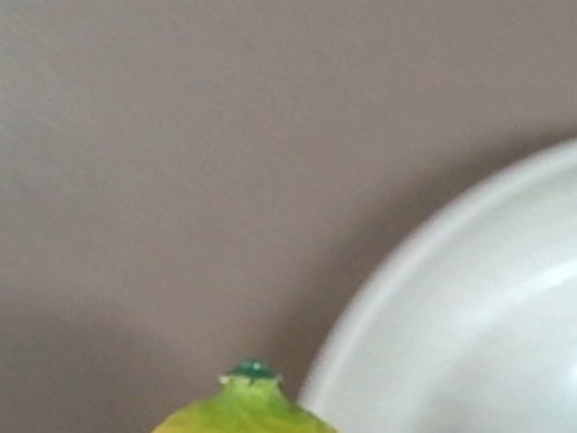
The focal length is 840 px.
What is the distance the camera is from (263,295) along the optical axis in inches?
8.39

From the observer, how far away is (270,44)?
215 millimetres

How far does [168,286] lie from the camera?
213 millimetres

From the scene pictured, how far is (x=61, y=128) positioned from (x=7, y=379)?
0.213ft

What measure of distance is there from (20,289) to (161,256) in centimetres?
3.6

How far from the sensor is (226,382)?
13.7cm

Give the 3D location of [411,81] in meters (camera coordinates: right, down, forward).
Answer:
(0.031, -0.033, 0.216)

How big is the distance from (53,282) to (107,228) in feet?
0.06

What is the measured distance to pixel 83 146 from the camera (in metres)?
0.21

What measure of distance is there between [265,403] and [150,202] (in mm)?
94

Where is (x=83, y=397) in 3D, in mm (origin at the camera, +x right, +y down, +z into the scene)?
(-52, 46, 212)

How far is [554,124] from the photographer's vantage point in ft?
0.71

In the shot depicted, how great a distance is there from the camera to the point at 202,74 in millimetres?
215

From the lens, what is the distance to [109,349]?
0.696ft

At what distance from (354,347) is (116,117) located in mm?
82

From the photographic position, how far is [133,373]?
0.21 m

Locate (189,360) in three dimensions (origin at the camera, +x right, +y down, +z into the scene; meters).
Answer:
(-0.025, 0.037, 0.212)
